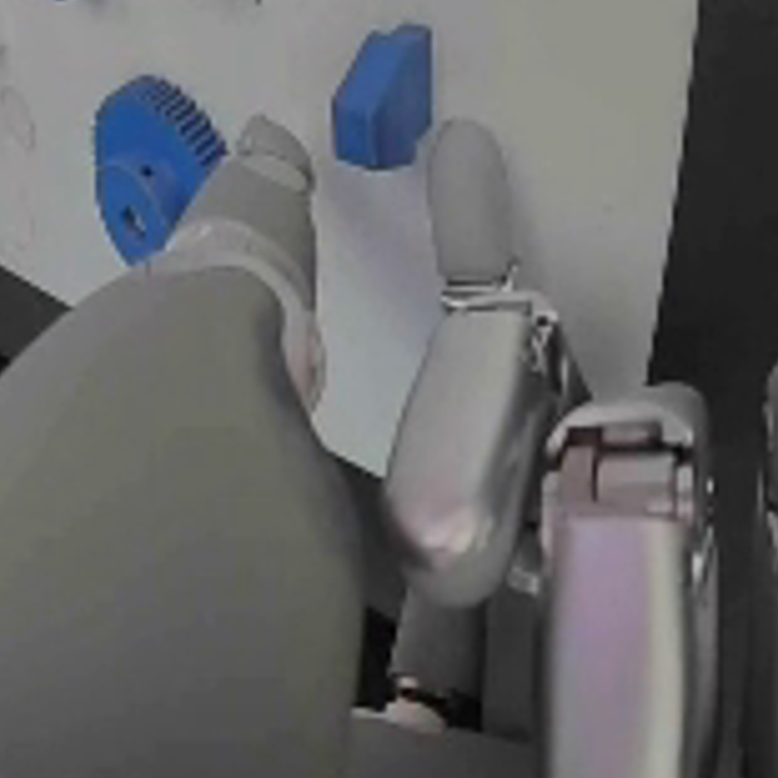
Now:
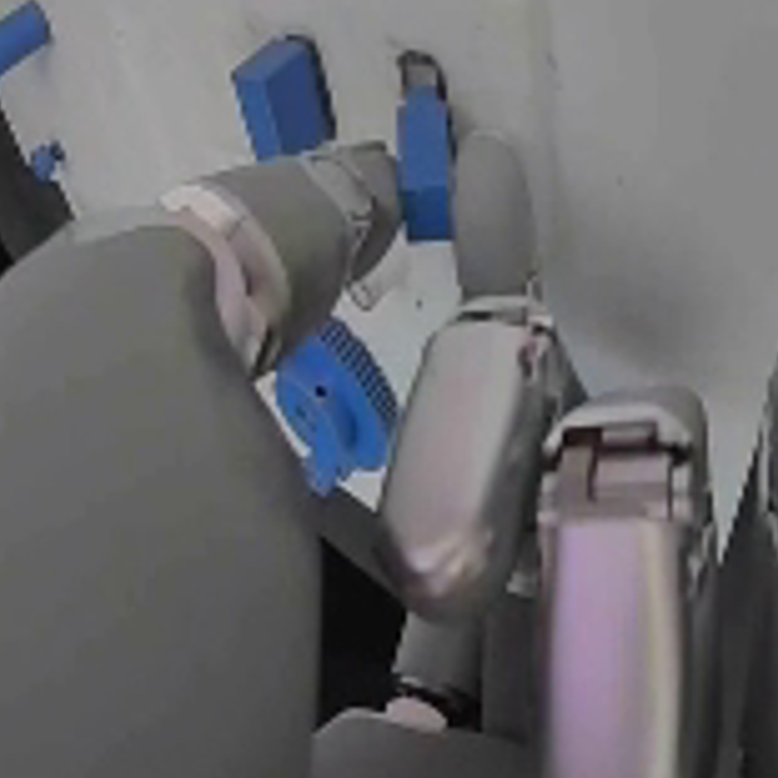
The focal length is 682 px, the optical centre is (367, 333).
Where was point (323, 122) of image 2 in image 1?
out of view
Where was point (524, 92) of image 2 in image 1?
out of view
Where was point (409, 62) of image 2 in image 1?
out of view
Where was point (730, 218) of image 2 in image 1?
out of view
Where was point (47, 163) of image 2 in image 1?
out of view
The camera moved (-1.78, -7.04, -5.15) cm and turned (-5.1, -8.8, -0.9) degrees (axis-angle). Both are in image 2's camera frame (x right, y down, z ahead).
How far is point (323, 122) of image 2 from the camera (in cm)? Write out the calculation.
Same point in image 1: out of view, so can't triangulate
Depth: about 16.2 cm
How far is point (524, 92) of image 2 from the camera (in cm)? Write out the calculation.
Same point in image 1: out of view, so can't triangulate
Depth: about 12.4 cm
